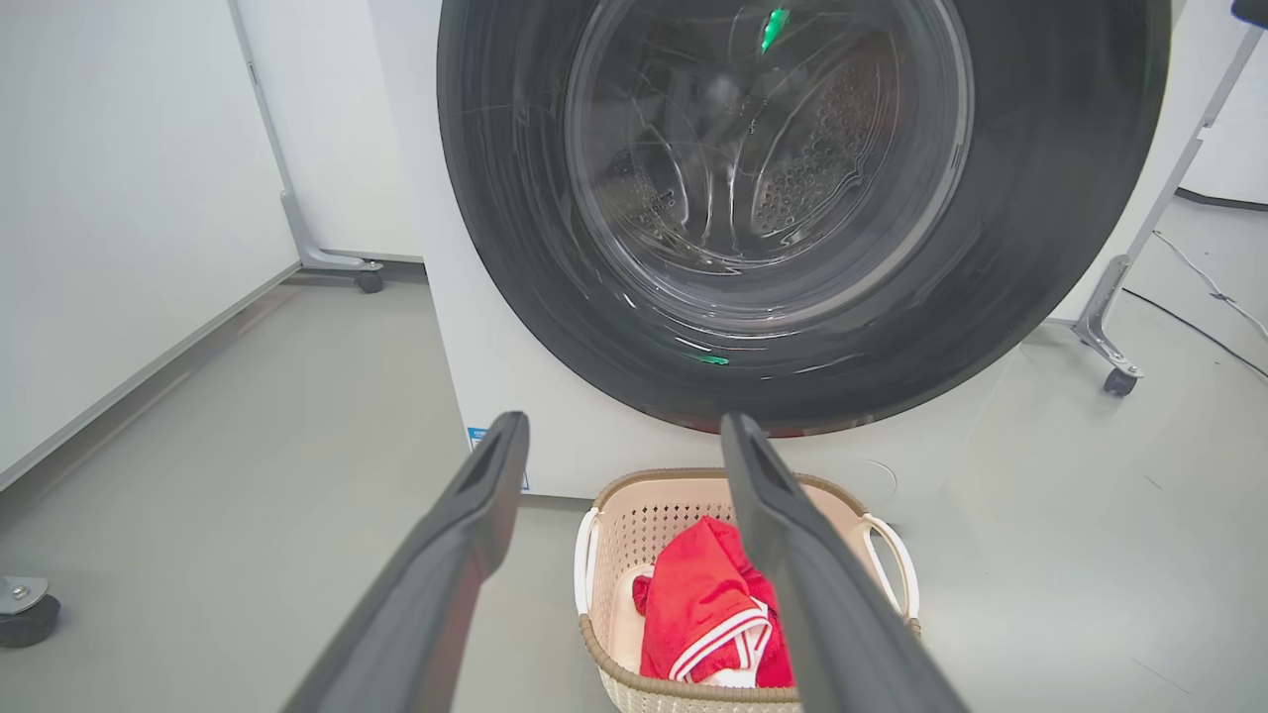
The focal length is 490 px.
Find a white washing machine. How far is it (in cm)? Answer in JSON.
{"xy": [768, 201], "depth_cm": 43.5}
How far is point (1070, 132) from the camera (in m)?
0.28
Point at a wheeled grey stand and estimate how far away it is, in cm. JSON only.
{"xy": [314, 258], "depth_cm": 105.7}
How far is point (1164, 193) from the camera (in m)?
0.83
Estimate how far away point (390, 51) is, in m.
0.36
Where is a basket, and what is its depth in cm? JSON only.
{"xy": [654, 503], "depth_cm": 51.9}
